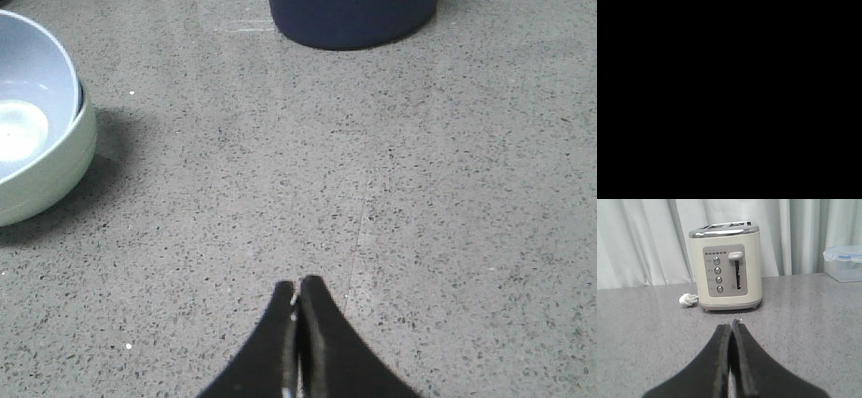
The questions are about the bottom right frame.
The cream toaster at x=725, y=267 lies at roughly 42.1 centimetres from the camera.
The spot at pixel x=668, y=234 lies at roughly 65.3 centimetres from the camera.
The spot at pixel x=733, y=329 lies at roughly 11.5 centimetres from the camera.
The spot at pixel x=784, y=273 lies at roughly 69.5 centimetres from the camera.
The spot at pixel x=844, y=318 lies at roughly 40.7 centimetres from the camera.
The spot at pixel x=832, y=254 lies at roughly 58.5 centimetres from the camera.
